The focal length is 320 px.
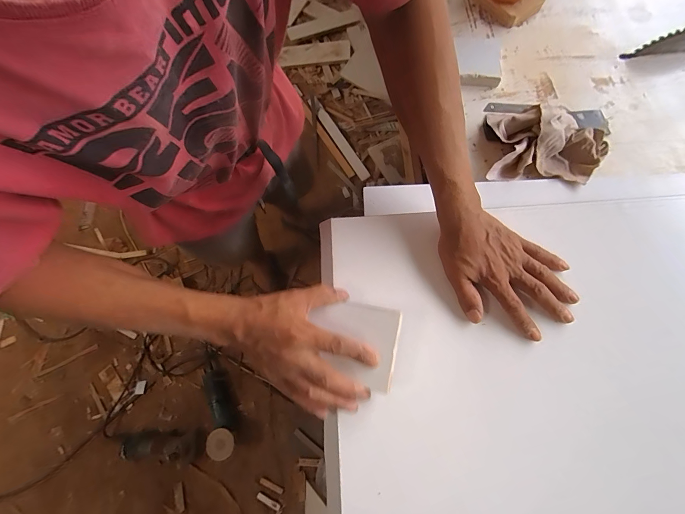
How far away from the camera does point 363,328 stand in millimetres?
339

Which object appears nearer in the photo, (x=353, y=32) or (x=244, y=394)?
(x=244, y=394)

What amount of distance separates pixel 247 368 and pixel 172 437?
0.308 metres

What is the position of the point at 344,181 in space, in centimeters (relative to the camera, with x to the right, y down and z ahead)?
(0.9, -30.9, 132.5)

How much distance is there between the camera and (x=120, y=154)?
0.234 m

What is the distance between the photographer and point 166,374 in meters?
1.144

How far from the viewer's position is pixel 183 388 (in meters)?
1.130

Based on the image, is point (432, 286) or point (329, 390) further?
point (432, 286)

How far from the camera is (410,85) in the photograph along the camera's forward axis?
0.309m

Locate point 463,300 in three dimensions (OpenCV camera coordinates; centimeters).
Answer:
(13.4, 4.8, 35.8)

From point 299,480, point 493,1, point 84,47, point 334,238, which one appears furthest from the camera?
point 299,480

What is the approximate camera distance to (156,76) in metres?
0.206

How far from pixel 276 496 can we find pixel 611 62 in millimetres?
1332

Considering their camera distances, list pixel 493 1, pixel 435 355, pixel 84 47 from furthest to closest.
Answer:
1. pixel 493 1
2. pixel 435 355
3. pixel 84 47

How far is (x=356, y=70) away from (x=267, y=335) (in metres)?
1.452

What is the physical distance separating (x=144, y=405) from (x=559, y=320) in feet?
4.235

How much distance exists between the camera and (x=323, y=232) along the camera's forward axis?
409 mm

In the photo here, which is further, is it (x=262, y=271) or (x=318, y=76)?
(x=318, y=76)

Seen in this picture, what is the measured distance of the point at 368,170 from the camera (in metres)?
1.311

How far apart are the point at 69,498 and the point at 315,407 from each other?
129.6 centimetres

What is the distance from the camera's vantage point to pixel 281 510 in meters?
1.006

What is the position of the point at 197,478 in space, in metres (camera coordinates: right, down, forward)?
(-0.462, 0.707, 1.036)

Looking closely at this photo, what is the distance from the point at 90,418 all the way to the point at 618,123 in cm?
158.6
